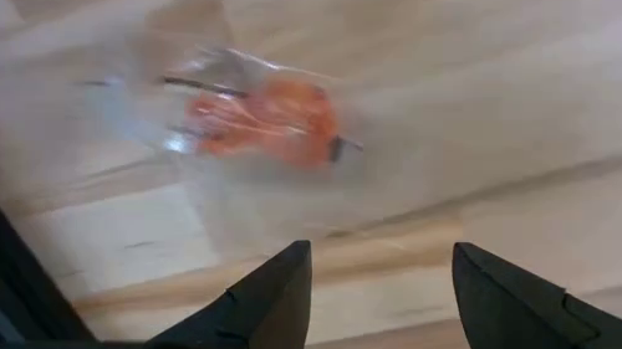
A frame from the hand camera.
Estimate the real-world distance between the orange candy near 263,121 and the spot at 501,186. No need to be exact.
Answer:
Roughly 7cm.
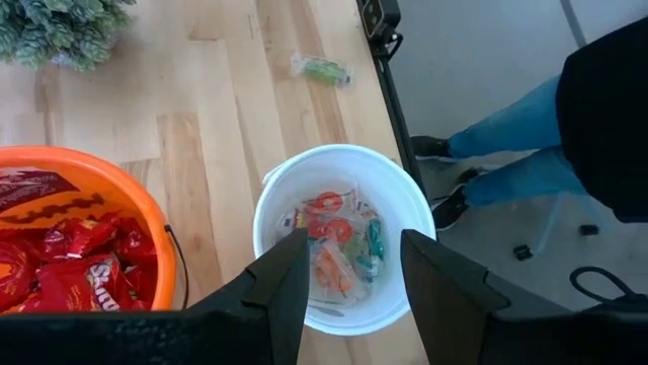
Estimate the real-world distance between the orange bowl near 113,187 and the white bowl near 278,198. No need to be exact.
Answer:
Roughly 12cm.
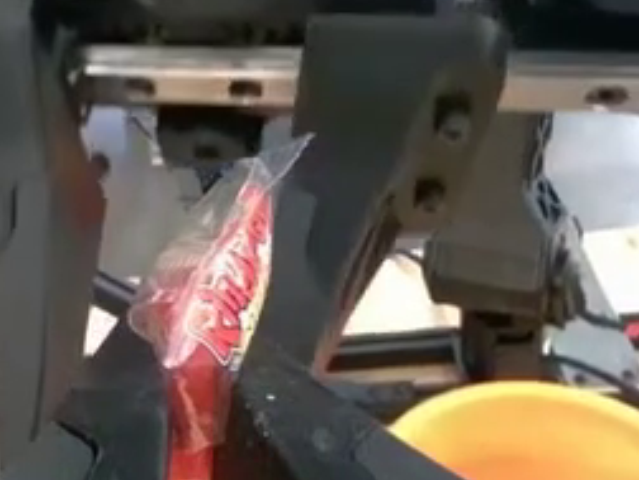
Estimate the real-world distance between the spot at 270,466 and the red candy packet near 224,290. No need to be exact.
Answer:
Roughly 3cm.
